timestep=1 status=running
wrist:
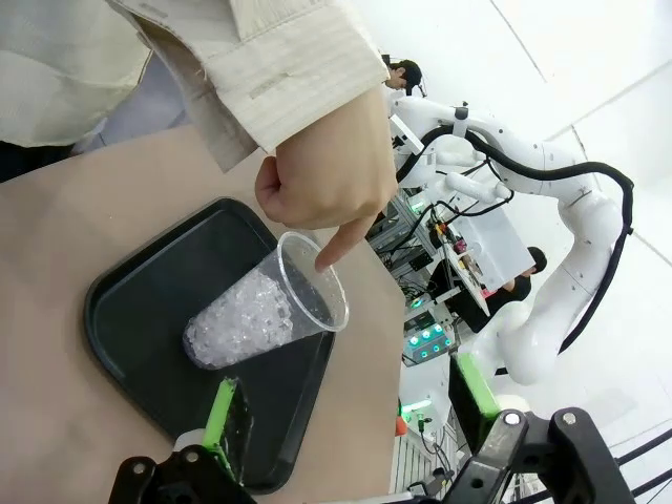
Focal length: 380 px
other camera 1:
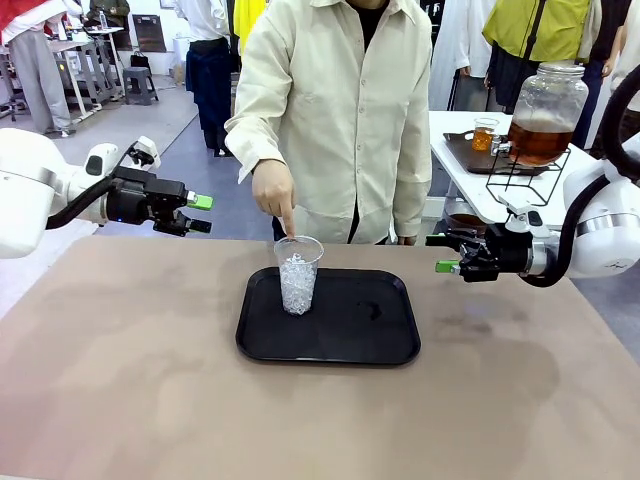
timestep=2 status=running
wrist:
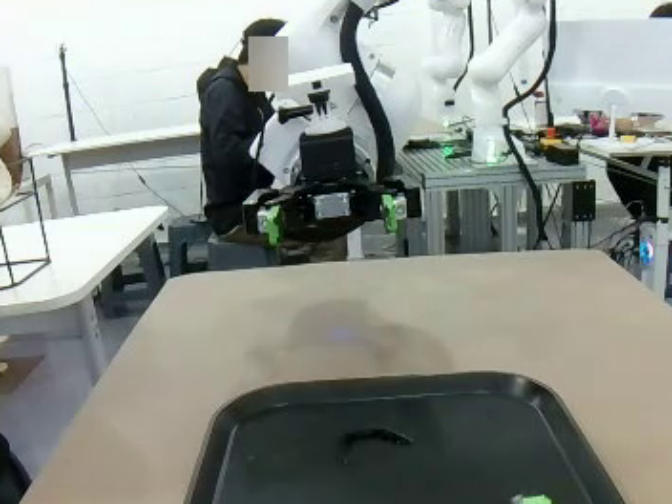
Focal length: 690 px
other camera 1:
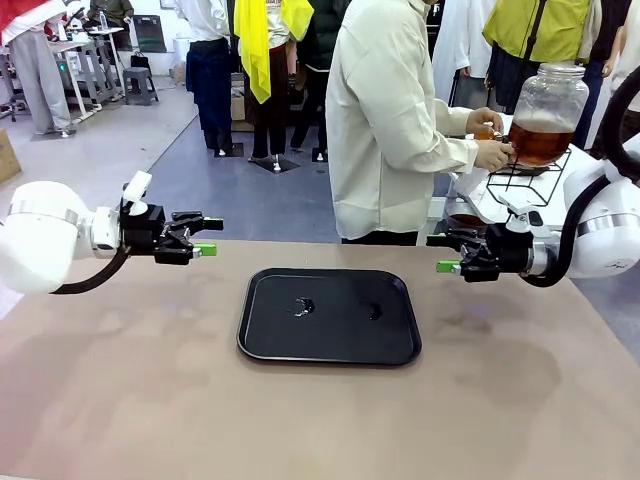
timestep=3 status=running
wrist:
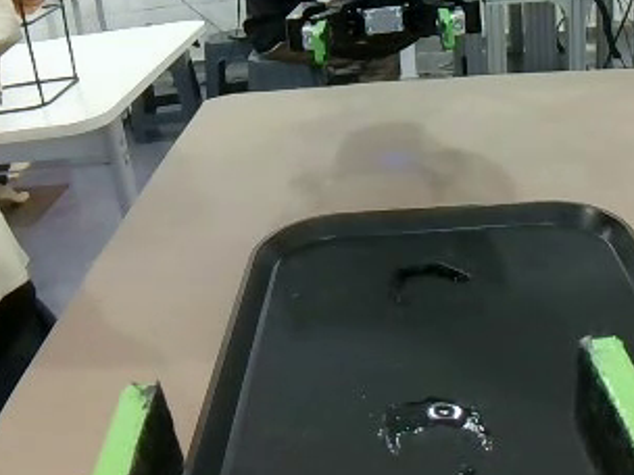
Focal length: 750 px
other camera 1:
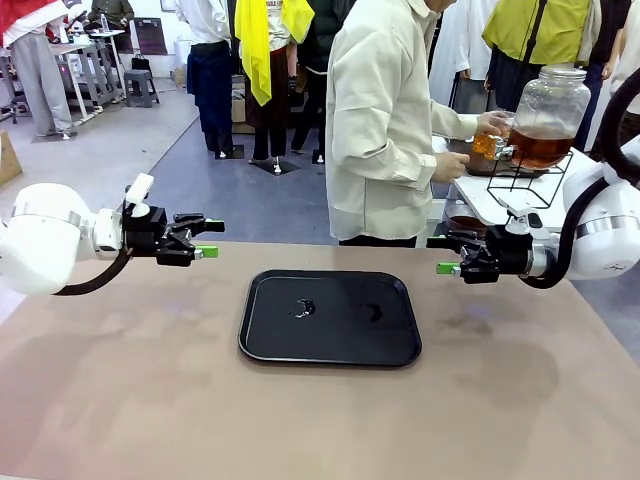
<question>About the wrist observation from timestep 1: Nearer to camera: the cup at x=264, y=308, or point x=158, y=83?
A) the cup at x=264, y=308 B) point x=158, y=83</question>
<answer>A</answer>
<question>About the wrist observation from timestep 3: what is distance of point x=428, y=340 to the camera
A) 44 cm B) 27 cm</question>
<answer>A</answer>
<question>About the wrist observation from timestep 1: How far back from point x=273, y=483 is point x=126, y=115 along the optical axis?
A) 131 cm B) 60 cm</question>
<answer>A</answer>
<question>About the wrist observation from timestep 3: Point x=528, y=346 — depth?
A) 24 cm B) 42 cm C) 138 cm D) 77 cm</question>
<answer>B</answer>
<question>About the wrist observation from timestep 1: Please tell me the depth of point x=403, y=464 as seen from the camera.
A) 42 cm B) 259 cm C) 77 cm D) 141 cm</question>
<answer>C</answer>
